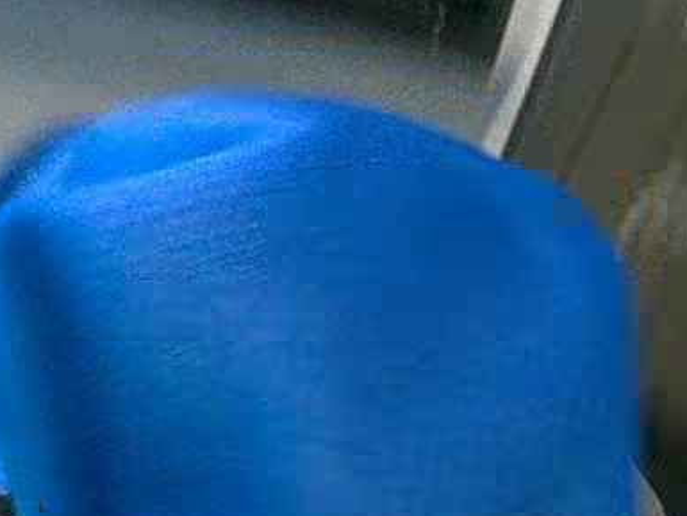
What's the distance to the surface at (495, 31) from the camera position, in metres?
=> Around 0.525 m.
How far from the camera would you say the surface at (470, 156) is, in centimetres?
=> Close to 6.3 cm.
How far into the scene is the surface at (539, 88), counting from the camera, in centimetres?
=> The surface at (539, 88) sits about 36.2 cm away.
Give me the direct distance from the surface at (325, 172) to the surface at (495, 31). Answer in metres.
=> I'd say 0.508 m.
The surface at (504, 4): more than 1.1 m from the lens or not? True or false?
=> false
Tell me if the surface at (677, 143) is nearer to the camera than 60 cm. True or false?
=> true
